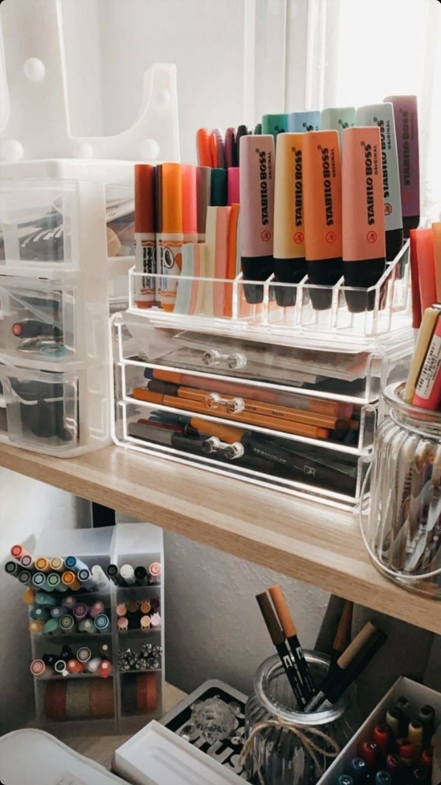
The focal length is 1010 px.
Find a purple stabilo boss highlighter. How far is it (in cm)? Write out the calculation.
Pixel: (408, 157)
Opposite edges: (403, 96), (408, 235)
Span in the image = √((408 − 403)² + (235 − 96)²) = 139 px
Real span ≈ 8.6 cm
Distance = focal length × real span / span in the image = 1010 × 8.6 / 139 = 62.5 cm
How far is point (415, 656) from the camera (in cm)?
77.1
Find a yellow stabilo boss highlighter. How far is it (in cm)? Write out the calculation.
Pixel: (288, 216)
Opposite edges: (288, 304), (289, 134)
Span in the image = √((289 − 288)² + (304 − 134)²) = 170 px
Real span ≈ 10.5 cm
Distance = focal length × real span / span in the image = 1010 × 10.5 / 170 = 62.4 cm
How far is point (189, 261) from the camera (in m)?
0.666
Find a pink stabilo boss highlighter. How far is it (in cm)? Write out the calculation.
Pixel: (362, 215)
Opposite edges: (362, 127), (364, 309)
Span in the image = √((364 − 362)² + (309 − 127)²) = 182 px
Real span ≈ 10.7 cm
Distance = focal length × real span / span in the image = 1010 × 10.7 / 182 = 59.4 cm
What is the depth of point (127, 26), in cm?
87.5
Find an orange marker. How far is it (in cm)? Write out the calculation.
Pixel: (235, 417)
Opposite edges: (132, 391), (327, 436)
Span in the image = √((327 − 132)² + (436 − 391)²) = 200 px
Real span ≈ 13.0 cm
Distance = focal length × real span / span in the image = 1010 × 13.0 / 200 = 65.7 cm
